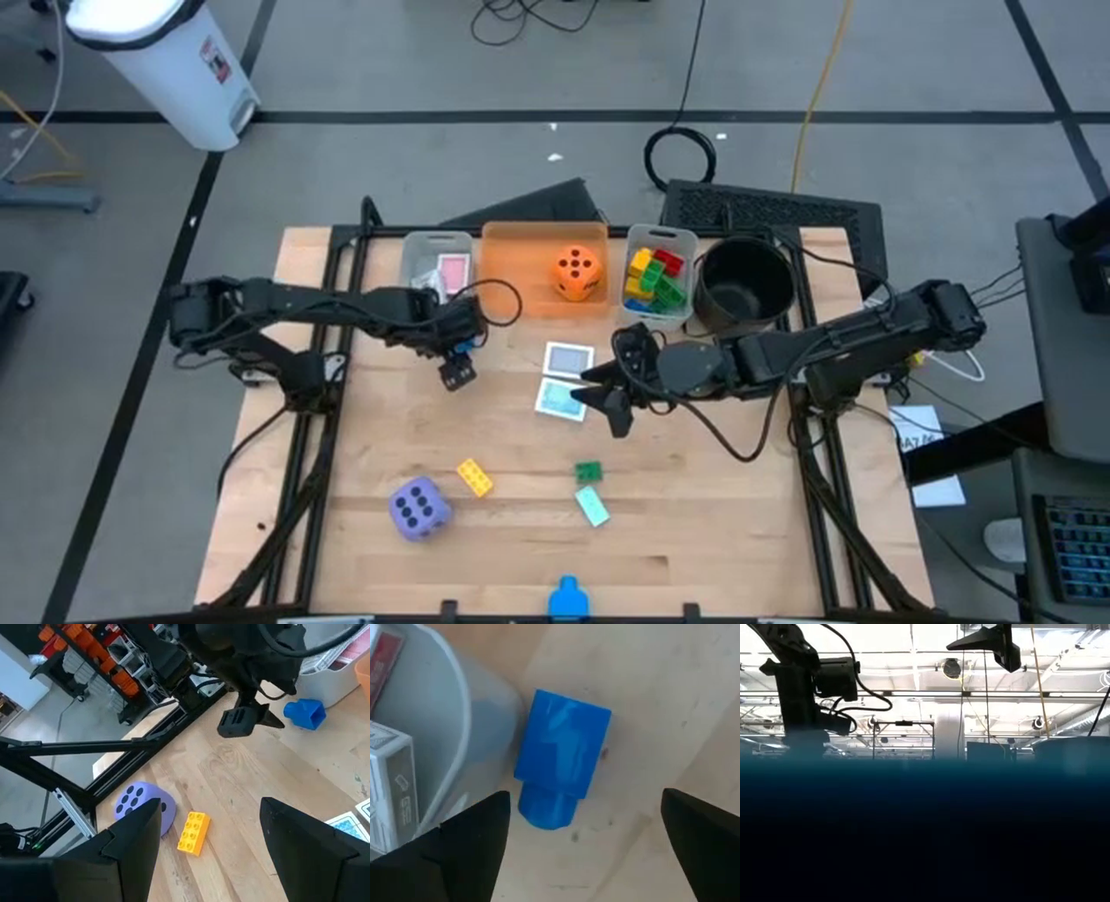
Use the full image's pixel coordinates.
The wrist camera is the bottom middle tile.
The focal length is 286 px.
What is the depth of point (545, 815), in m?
0.12
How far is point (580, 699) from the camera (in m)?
0.14
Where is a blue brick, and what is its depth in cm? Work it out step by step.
Location: (563, 768)
Opposite edges: (537, 827), (574, 700)
Apparent size = √((574 − 537)² + (827 − 700)²) = 132 px
True size ≈ 5.5 cm
Depth = focal length × true size ÷ apparent size = 286 × 5.5 ÷ 132 = 11.9 cm
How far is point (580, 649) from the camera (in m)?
0.14
